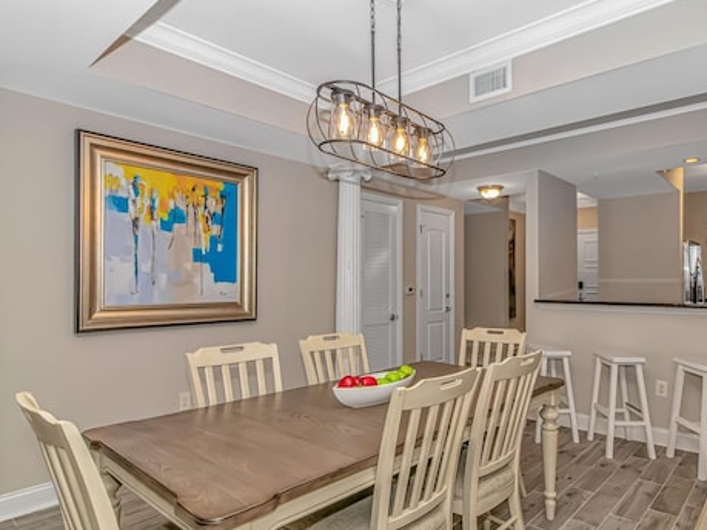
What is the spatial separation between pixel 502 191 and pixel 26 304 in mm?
4097

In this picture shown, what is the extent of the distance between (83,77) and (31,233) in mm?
919

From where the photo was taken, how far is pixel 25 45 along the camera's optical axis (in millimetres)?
2368

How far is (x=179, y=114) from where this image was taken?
10.3 feet

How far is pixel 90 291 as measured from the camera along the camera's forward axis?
10.0 feet

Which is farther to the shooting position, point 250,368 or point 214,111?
point 250,368

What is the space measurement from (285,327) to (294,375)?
409 mm

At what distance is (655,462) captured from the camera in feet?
10.1

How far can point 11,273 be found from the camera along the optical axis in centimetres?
285

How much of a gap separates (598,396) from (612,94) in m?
2.33

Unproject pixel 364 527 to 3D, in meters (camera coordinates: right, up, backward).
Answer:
(0.04, -0.90, -1.64)

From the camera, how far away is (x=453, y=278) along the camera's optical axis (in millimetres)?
5854

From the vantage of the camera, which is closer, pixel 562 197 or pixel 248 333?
pixel 248 333

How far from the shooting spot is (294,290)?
4123mm

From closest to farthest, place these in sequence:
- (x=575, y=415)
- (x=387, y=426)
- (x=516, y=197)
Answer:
(x=387, y=426) < (x=575, y=415) < (x=516, y=197)

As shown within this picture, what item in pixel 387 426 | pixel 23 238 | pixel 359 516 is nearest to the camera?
pixel 387 426

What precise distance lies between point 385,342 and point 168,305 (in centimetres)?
239

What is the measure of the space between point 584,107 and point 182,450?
8.85 feet

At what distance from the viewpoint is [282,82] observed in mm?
3288

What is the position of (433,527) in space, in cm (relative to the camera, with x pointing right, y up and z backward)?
(28, -92, -165)

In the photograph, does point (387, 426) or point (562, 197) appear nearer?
point (387, 426)

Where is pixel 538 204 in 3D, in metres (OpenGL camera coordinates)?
(1.66, 0.54, -4.20)

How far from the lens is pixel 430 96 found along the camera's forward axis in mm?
3104
